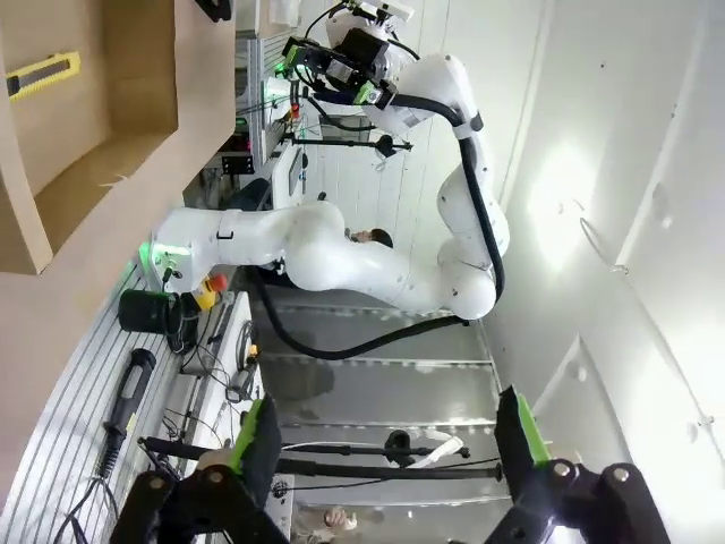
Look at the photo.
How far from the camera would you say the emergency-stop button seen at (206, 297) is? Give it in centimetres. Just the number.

93.4

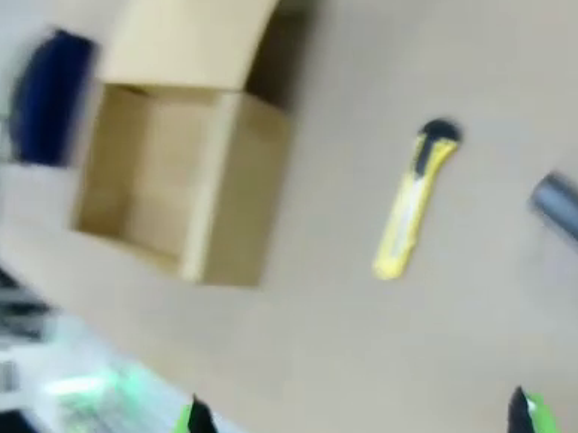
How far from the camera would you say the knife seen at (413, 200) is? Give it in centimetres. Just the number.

46.2

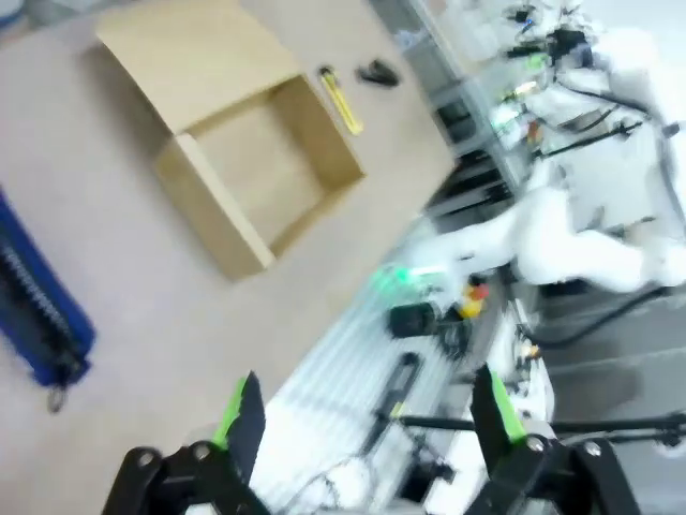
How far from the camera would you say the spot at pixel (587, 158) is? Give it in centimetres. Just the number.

272.6

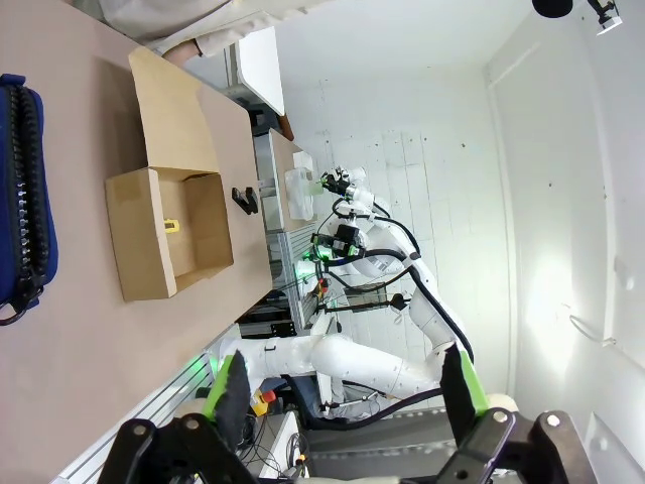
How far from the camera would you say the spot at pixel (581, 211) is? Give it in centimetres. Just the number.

192.3

